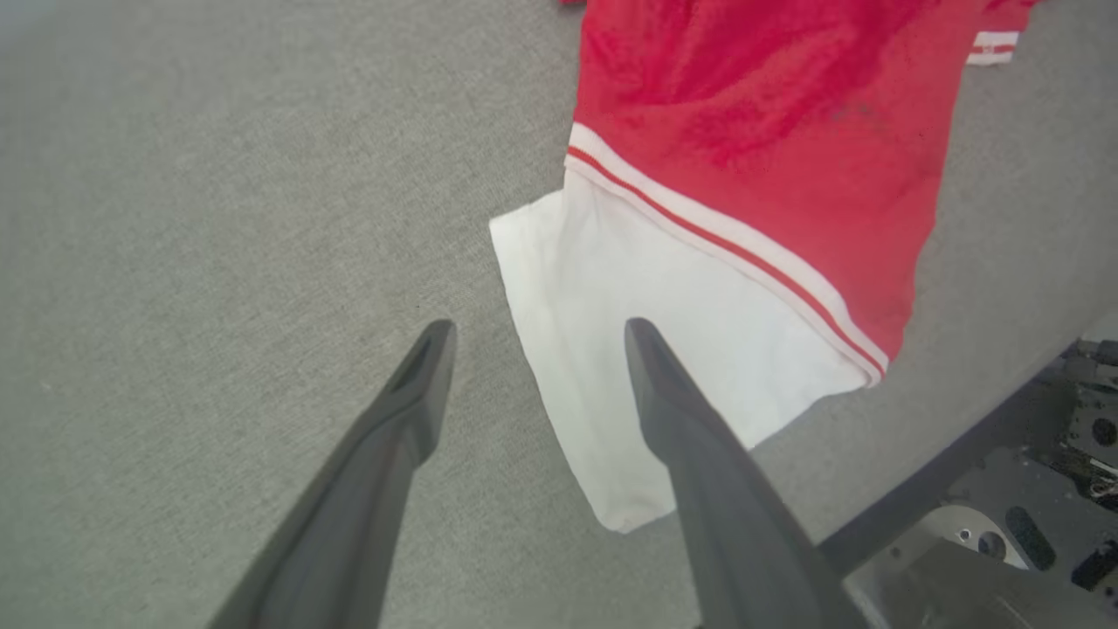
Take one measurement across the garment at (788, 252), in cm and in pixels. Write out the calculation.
Actual span ~ 15.3 cm
Edges: (566, 167), (912, 300)
Span in pixels = sqrt((912 - 566)**2 + (300 - 167)**2) = 371 px
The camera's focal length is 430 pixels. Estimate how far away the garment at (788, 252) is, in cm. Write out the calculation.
Distance = focal length * actual span / span in pixels = 430 * 15.3 / 371 = 17.7 cm
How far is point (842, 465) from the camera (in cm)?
17.6
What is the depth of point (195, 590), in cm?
17.2
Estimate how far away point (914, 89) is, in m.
0.164
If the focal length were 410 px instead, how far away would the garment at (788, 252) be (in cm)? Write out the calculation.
Distance = focal length * actual span / span in pixels = 410 * 15.3 / 371 = 16.9 cm
